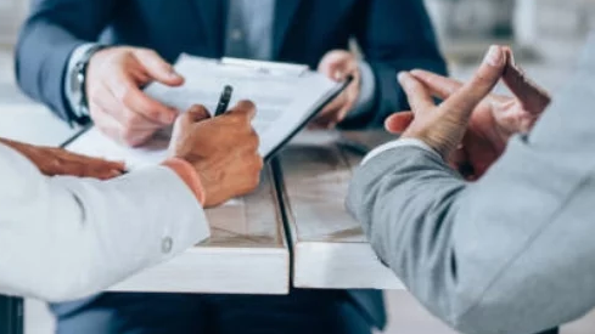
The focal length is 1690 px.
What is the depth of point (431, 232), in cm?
131.6
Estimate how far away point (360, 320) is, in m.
1.822
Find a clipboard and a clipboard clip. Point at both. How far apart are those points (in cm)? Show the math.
Clipboard: pixel (248, 81), depth ≈ 176.2 cm
Clipboard clip: pixel (265, 66), depth ≈ 179.8 cm
Difference across the image ≈ 2.6 cm
Depth difference = 179.8 - 176.2 = 3.6 cm
Distance = sqrt(difference across the image^2 + depth difference^2) = sqrt(2.6^2 + 3.6^2) = 4.4 cm
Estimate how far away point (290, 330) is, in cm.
178.3
